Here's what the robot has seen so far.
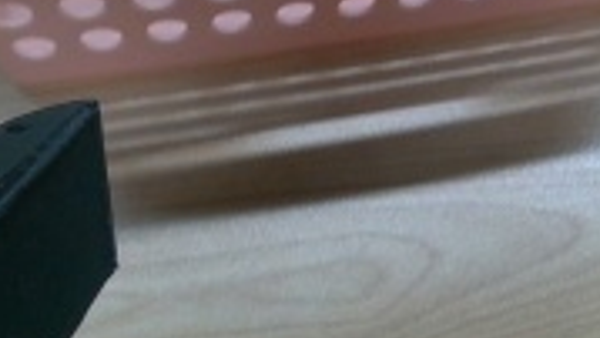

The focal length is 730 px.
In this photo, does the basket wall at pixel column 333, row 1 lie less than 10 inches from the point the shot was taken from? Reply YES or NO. YES.
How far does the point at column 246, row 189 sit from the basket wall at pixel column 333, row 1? Roughly 2.0 inches.
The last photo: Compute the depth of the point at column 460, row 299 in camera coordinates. Roughly 6.8 inches.
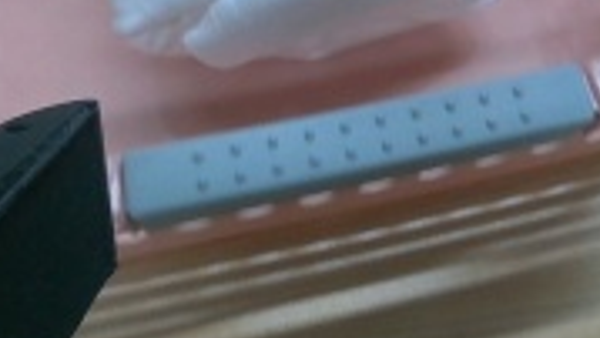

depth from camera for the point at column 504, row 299 Roughly 7.6 inches.
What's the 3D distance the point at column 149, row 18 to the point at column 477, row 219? Roughly 4.0 inches.
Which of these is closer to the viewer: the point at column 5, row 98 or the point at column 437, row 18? The point at column 437, row 18.
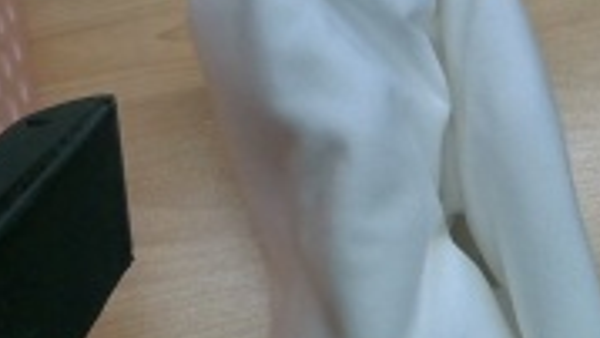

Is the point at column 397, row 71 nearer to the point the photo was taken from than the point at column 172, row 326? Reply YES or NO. YES.
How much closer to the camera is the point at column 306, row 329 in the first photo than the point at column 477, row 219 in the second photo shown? 1.1 inches.
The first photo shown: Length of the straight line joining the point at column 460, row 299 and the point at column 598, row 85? Roughly 2.7 inches.
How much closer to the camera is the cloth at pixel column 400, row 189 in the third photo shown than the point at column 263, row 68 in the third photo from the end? 1.7 inches.
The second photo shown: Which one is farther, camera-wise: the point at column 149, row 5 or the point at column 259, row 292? The point at column 259, row 292.
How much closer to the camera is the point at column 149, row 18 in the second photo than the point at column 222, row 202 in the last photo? 2.5 inches.
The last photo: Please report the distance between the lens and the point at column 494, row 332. Roughly 6.1 inches.
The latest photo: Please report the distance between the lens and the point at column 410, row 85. Roughly 6.4 inches.
